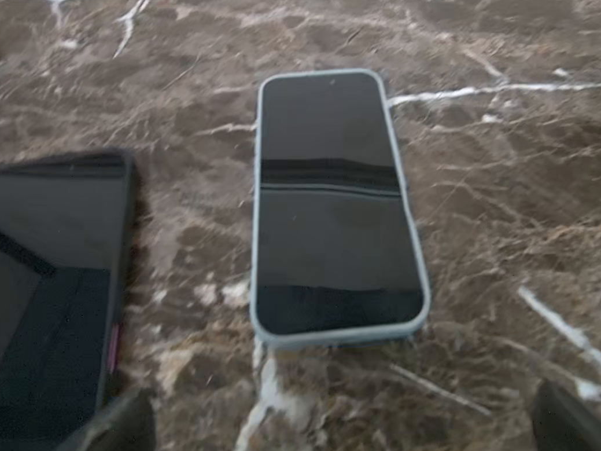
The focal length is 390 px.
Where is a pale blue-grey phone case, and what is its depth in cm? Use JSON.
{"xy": [340, 334], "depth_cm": 15.1}
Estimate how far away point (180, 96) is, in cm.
24.2
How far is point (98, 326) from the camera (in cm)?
15.8
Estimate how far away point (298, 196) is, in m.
0.187
